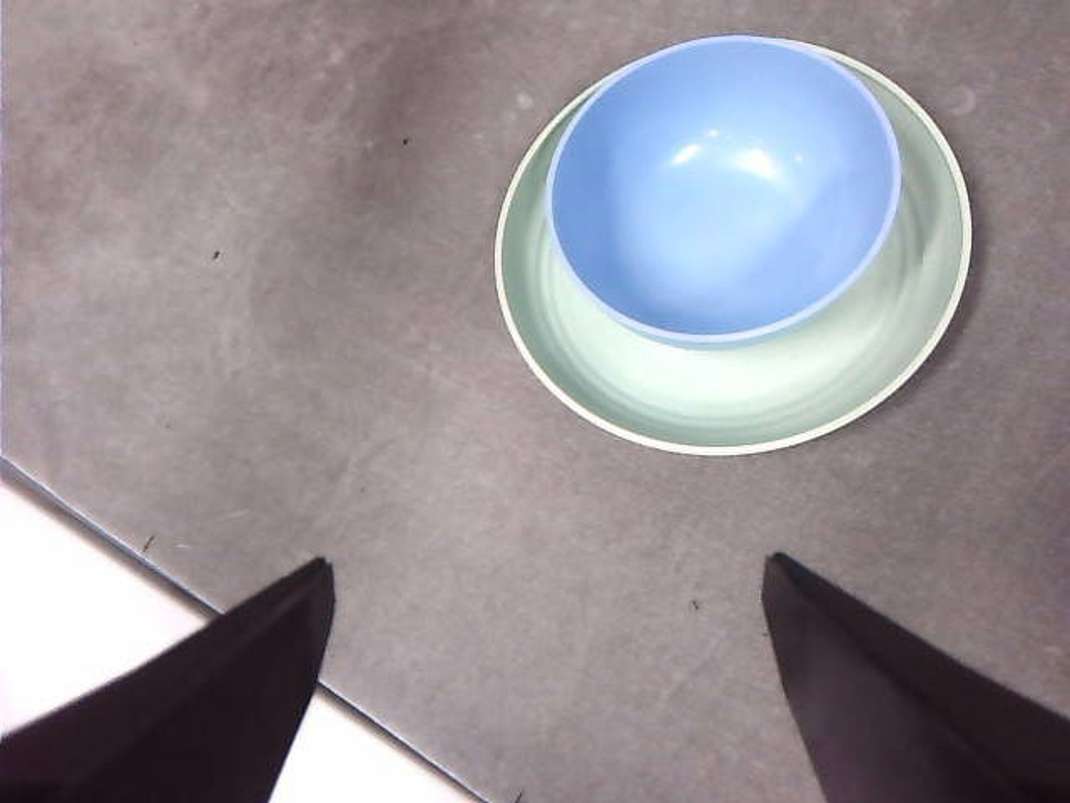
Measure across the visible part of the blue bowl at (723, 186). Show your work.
True size ≈ 13.3 cm
Edge pixels: (604, 307), (842, 69)
Apparent size = √((842 - 604)² + (307 - 69)²) = 337 px
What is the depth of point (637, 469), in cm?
33.2
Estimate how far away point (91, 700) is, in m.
0.080
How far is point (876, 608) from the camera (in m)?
0.295
